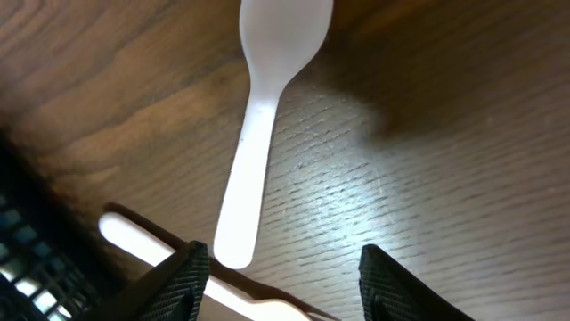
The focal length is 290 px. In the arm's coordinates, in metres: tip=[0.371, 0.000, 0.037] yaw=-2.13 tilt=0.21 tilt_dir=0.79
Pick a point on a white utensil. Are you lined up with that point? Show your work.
White utensil: at (283, 25)
Going straight down, the gripper lands at: (304, 194)
Gap right in the picture ≈ -0.011 m
Gap up in the picture ≈ 0.074 m
Picture right, in the arm's axes = (cos(yaw), sin(yaw)) = (cos(-2.13), sin(-2.13)) = (-0.531, -0.848)
Picture up, in the arm's axes = (-sin(yaw), cos(yaw)) = (0.848, -0.531)
Move = gap right × picture right + gap up × picture up = -0.011 × (-0.531, -0.848) + 0.074 × (0.848, -0.531) = (0.069, -0.030) m
New position = tip + move = (0.371, 0.000) + (0.069, -0.030) = (0.440, -0.030) m
Distance to move = √(0.069² + (-0.030)²) = 0.075 m
Lined up (within 0.02 m)? 0.075 ≥ 0.02, so no
